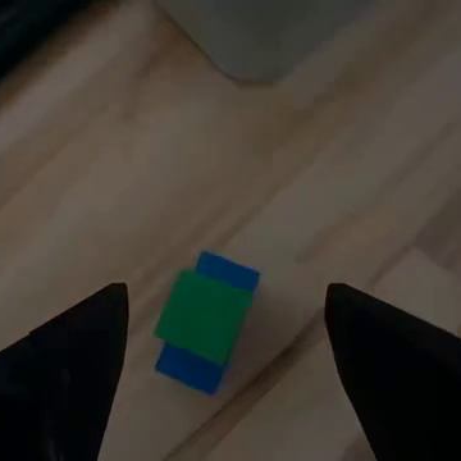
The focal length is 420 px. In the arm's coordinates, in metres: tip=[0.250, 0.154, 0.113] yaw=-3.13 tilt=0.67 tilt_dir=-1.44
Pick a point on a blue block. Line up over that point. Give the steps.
Blue block: at (190, 368)
Spot straight below the gripper: (234, 328)
Offset right in the image ≈ -0.021 m
Offset up in the image ≈ -0.015 m
Image right, in the arm's axes = (cos(yaw), sin(yaw)) = (cos(-3.13), sin(-3.13)) = (-1.000, -0.012)
Image up, in the arm's axes = (-sin(yaw), cos(yaw)) = (0.012, -1.000)
Move = offset right × image right + offset up × image up = -0.021 × (-1.000, -0.012) + (-0.015) × (0.012, -1.000) = (0.021, 0.015) m
Goal = tip + move = (0.250, 0.154) + (0.021, 0.015) = (0.271, 0.169) m
Length of the move = √(0.021² + 0.015²) = 0.026 m
Already lined up (within 0.02 m)? 0.026 ≥ 0.02, so no
